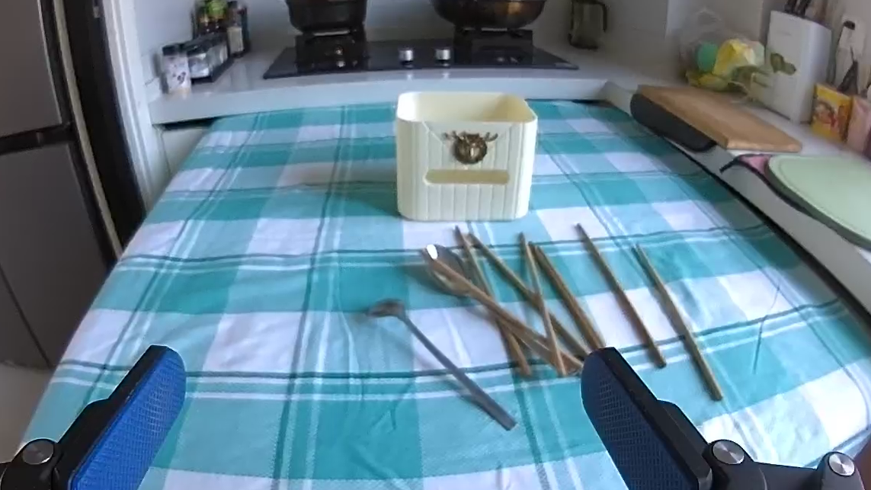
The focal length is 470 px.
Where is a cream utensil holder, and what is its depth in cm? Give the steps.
Position in the image: (463, 147)
Edge pixels: (397, 156), (533, 156)
Size in the image = 533 - 397 = 136 px
Actual size ≈ 15.6 cm
Distance from the camera = focal length · actual size / size in the image = 470 · 15.6 / 136 = 53.9 cm
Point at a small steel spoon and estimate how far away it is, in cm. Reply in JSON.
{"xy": [387, 309], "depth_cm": 42.6}
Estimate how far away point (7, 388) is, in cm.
114.9
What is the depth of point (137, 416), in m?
0.08
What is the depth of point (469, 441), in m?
0.30
